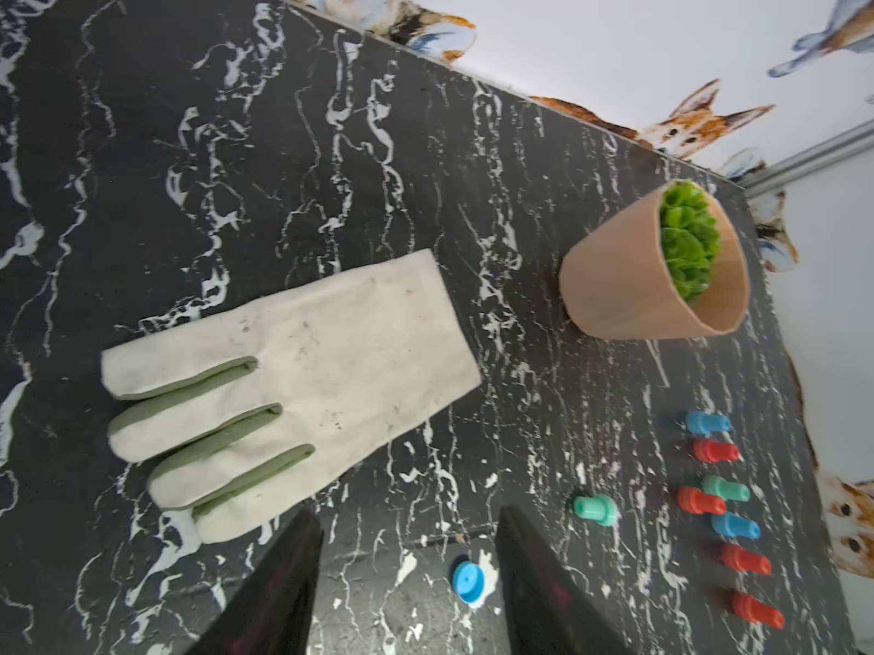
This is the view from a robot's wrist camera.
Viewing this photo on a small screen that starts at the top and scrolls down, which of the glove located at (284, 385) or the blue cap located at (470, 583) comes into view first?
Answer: the glove
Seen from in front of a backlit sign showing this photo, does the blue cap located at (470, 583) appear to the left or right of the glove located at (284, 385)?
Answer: right
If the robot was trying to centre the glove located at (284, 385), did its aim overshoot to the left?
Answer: no
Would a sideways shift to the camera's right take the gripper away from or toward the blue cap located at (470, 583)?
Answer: toward
